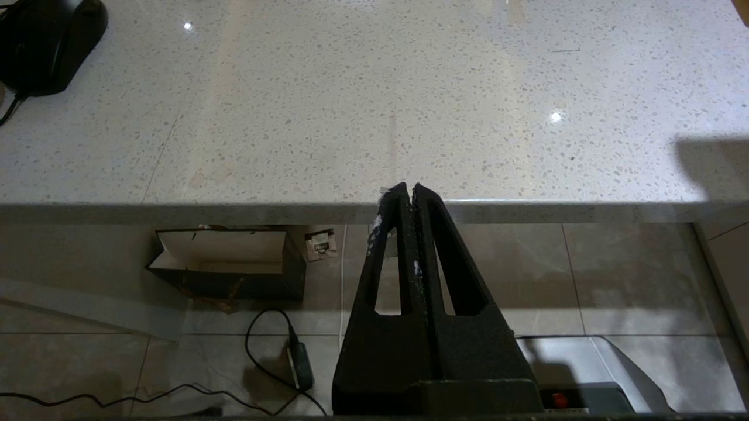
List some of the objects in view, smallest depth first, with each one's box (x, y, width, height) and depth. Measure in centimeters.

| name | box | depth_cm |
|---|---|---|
| black computer mouse | [0, 0, 108, 97] | 33.0 |
| black power adapter | [287, 324, 27, 68] | 109.6 |

